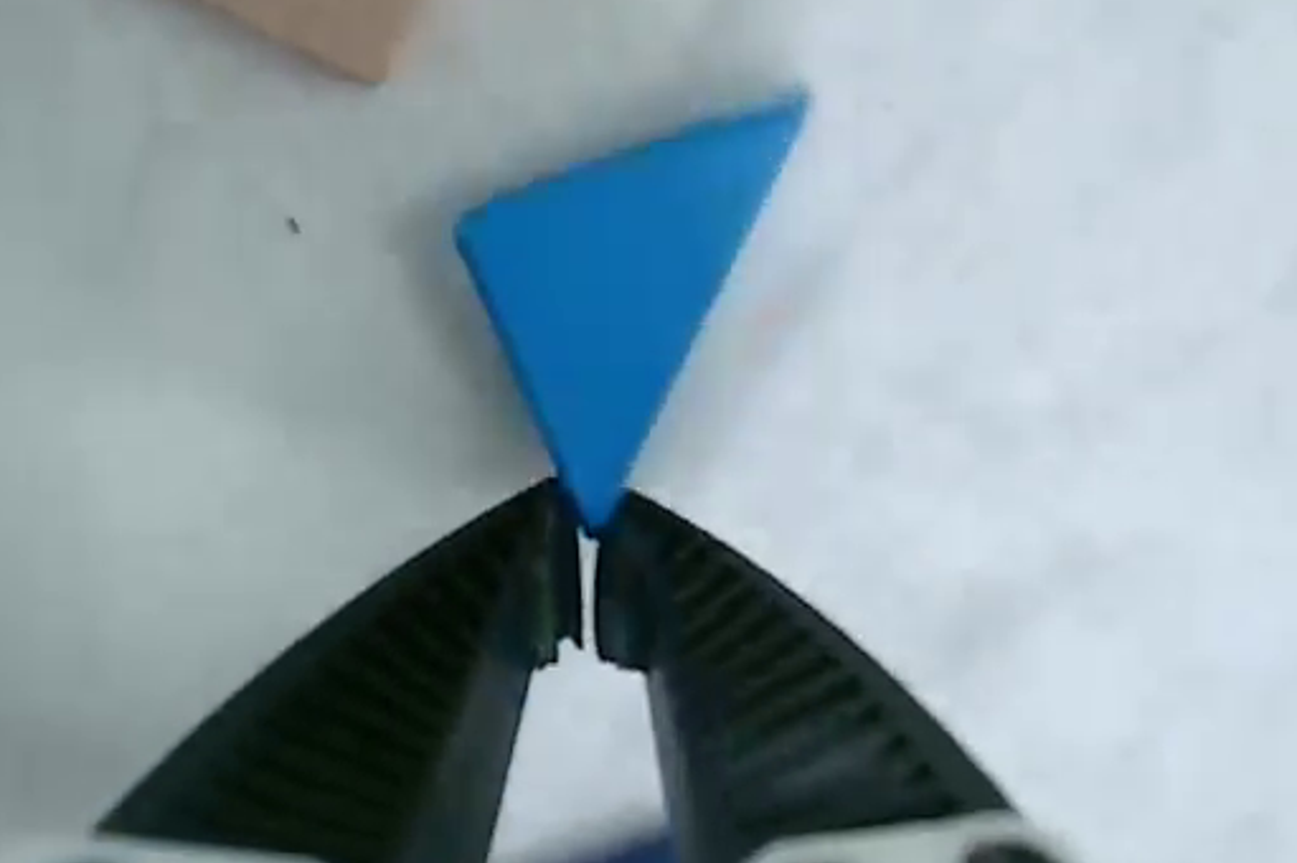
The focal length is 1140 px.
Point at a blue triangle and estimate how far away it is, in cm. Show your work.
Position in the image: (625, 265)
Edge pixels: (475, 207), (705, 319)
Apparent size = √((705 − 475)² + (319 − 207)²) = 256 px
Actual size ≈ 2.5 cm
Depth = focal length × actual size / apparent size = 1140 × 2.5 / 256 = 11.1 cm
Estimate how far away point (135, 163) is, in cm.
11.3
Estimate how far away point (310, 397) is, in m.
0.12
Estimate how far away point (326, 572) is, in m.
0.13
